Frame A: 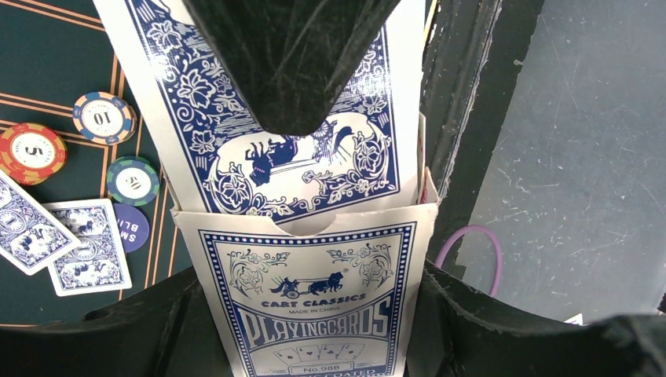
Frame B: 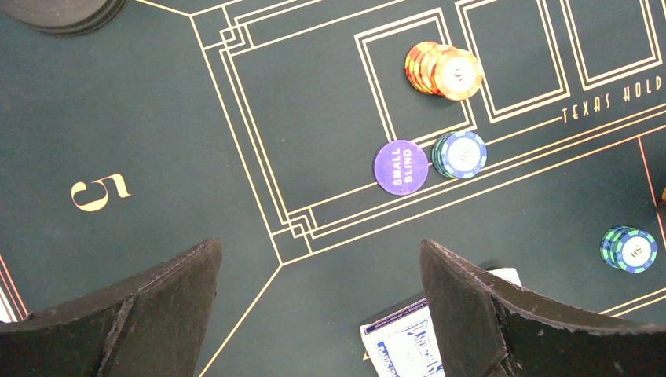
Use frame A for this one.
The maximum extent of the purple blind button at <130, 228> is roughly 4.1 cm.
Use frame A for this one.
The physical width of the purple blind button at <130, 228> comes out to 2.4 cm.
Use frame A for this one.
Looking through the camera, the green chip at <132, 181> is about 28.0 cm away.
